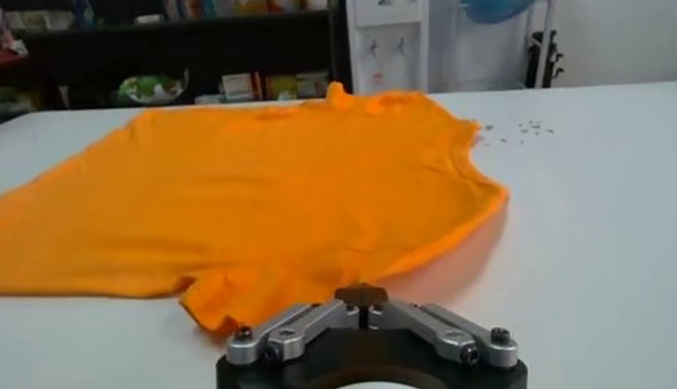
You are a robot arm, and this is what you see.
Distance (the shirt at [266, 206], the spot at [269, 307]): 14.1 cm
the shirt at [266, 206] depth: 38.4 cm
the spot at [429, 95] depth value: 62.7 cm
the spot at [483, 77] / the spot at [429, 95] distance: 133.7 cm
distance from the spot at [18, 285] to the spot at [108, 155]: 26.5 cm
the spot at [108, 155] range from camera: 54.0 cm
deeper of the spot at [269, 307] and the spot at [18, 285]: The spot at [18, 285]
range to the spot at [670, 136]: 42.6 cm
